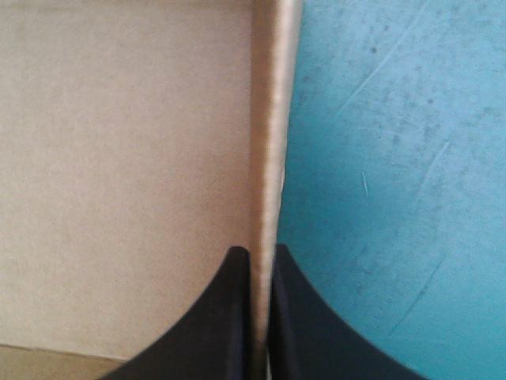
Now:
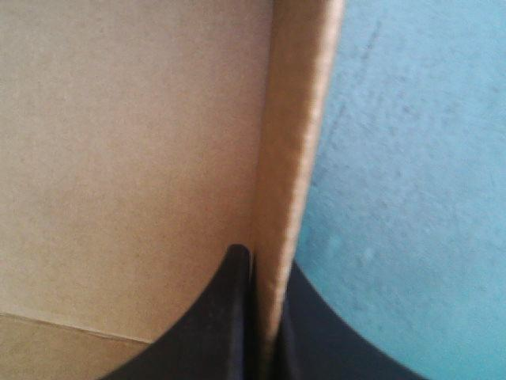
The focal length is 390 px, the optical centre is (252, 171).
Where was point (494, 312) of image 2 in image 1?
hidden
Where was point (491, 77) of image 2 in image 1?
[372, 33]
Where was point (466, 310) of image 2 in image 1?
hidden
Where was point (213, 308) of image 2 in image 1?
on the gripper
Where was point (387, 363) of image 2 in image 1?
on the gripper
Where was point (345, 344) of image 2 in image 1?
on the gripper
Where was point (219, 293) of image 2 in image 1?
on the gripper
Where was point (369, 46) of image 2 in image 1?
out of view
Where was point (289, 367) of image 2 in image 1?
on the gripper
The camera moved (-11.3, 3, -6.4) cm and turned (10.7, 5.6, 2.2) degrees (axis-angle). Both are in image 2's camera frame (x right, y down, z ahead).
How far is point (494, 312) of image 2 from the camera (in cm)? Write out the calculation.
In image 1: hidden, so can't triangulate
Estimated depth ≈ 23.7 cm
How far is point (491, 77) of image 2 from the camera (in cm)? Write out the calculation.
In image 1: (372, 33)
Lens distortion: small
Corrected for the turn = (372, 33) rotated by (-10.7, -5.6, -2.2) degrees = (323, 110)
Parallax in x = 323 − 491 = -168 px
Pixels from centre = 323 − 252 = 71 px
Depth = (focal length × move right − pixels from centre × move ahead) / parallax = (390 × (-11.3) − 71 × (-6.4)) / (-168) = (-4407 − (-454.4)) / (-168) = -3952.6 / (-168) = 23.5 cm
